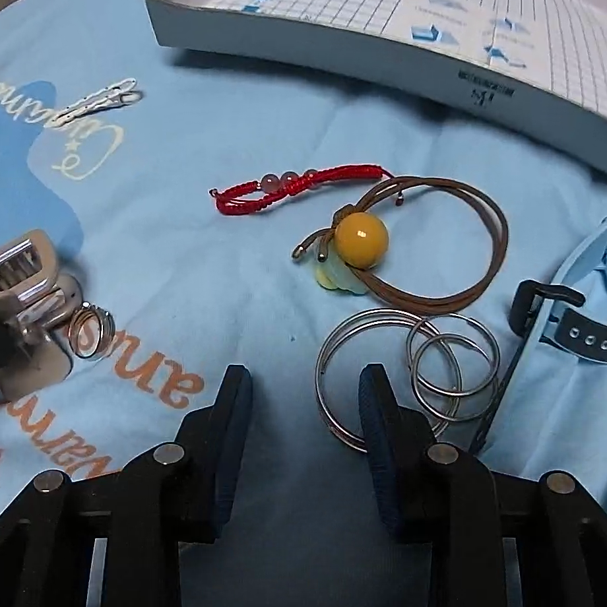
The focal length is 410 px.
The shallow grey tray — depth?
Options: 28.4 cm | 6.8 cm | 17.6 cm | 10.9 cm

17.6 cm

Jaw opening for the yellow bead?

1.7 cm.

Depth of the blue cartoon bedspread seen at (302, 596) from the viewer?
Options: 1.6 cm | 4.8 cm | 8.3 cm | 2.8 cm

8.3 cm

